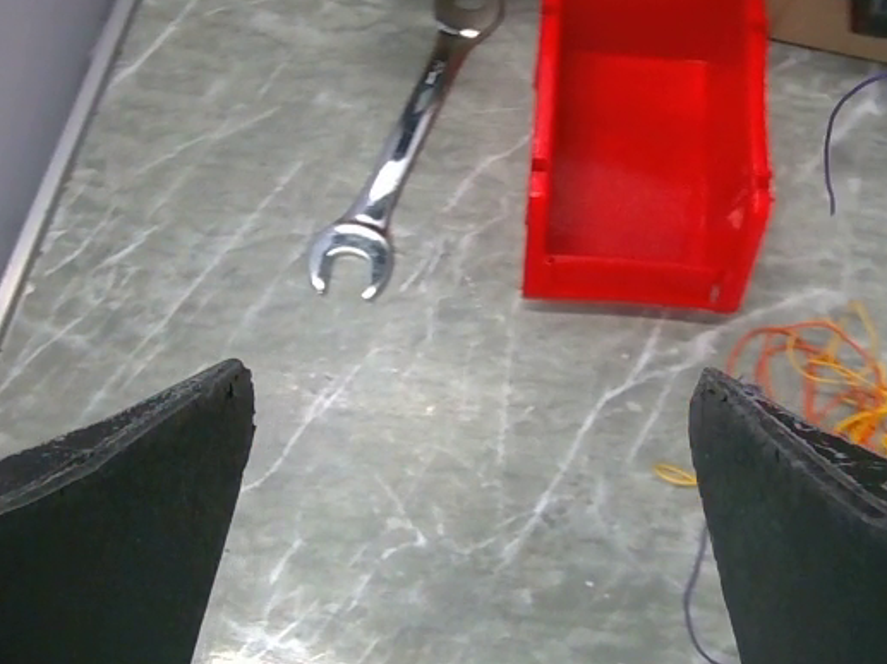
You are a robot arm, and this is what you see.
- How far must the end effector move forward until its tips are level with the wrench at (397, 169)?
- 25.9 cm
- Does the red bin at (649, 151) appear on the left or right relative to the tool tip?
- Right
- The wrench at (397, 169), left of the hand or right of it?
- Left
